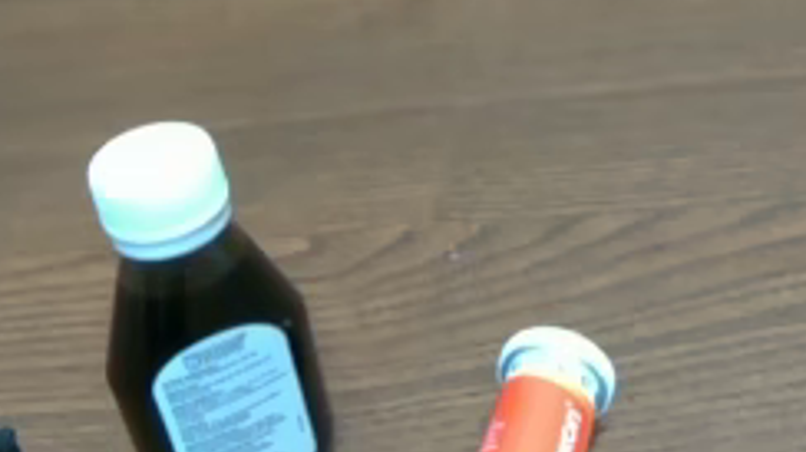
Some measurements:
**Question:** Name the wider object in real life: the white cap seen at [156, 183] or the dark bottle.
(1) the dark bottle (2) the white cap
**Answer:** (1)

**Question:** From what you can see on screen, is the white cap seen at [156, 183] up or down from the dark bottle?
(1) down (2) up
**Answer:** (2)

